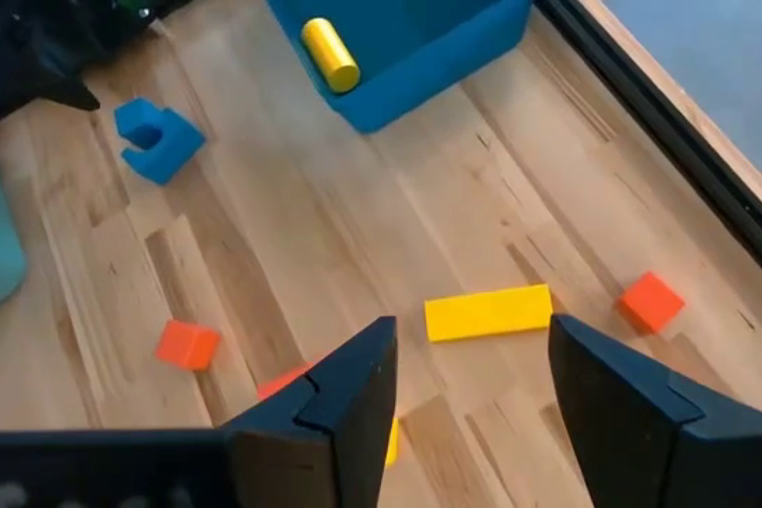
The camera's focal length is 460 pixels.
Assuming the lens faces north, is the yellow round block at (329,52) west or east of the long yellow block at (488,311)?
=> West
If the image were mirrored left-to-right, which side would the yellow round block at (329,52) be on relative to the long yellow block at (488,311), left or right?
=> Right
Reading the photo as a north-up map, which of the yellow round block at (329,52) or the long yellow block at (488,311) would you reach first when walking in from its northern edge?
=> The yellow round block
